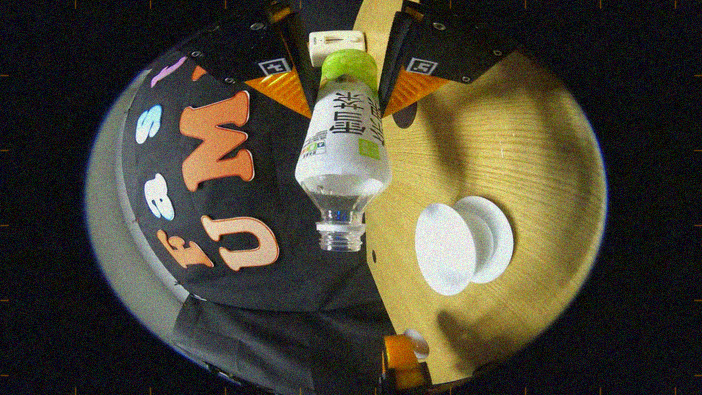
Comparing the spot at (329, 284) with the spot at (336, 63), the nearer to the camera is the spot at (336, 63).
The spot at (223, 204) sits 20 in from the camera.
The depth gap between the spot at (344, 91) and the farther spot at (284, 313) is 23 in.
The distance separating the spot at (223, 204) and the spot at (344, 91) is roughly 24 in.
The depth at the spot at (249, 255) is 23 in.
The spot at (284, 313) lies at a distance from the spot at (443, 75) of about 43 in.
